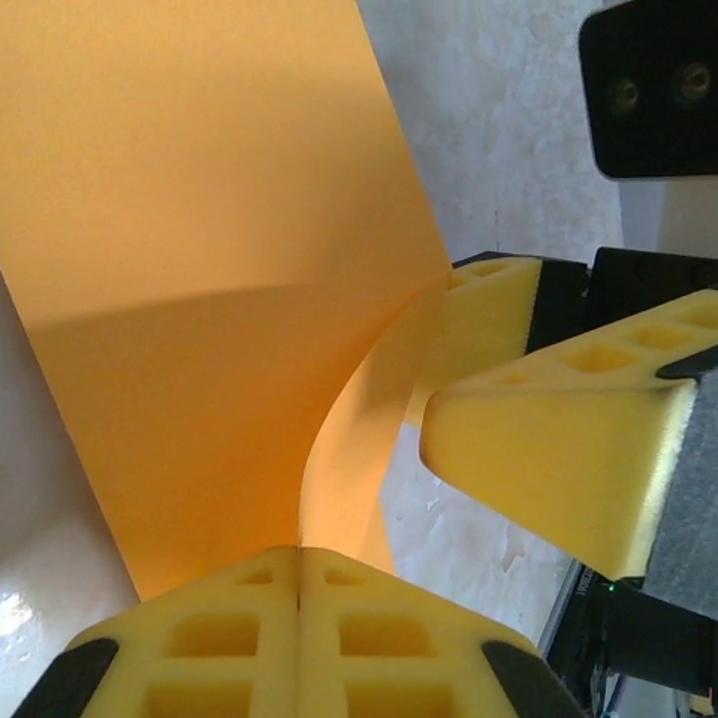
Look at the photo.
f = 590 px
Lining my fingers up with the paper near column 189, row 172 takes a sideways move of 2.2 centimeters left.
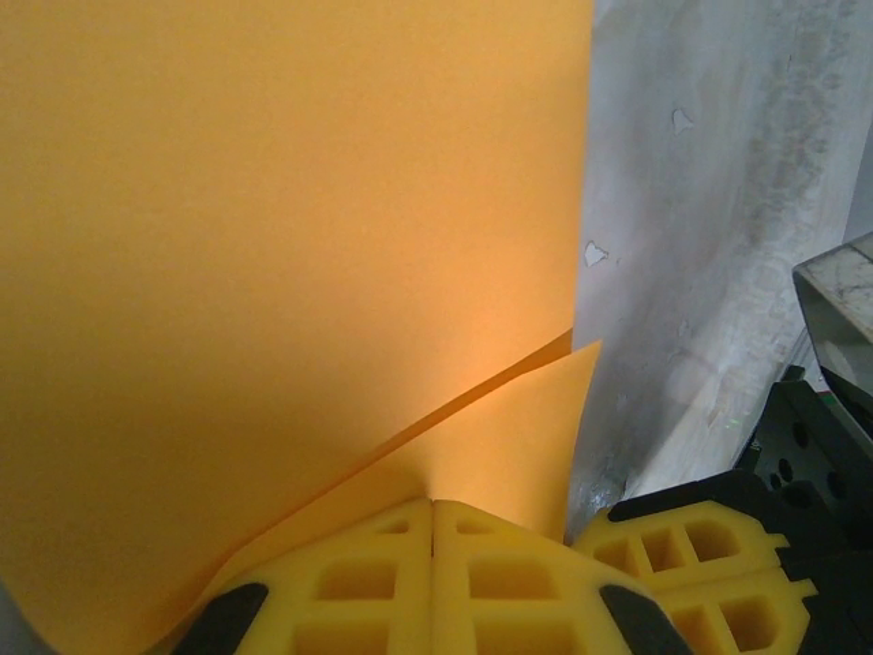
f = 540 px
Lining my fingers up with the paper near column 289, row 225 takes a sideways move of 1.7 centimeters left.
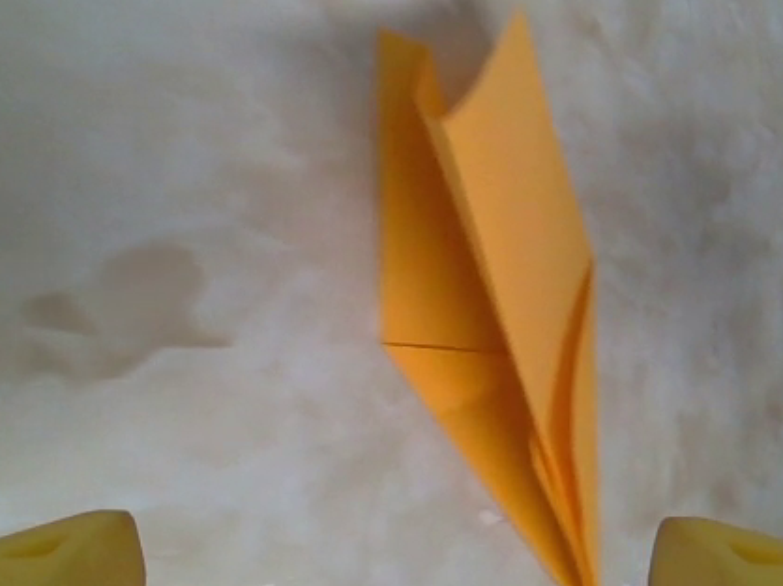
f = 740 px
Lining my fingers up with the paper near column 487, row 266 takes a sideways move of 2.3 centimeters right.
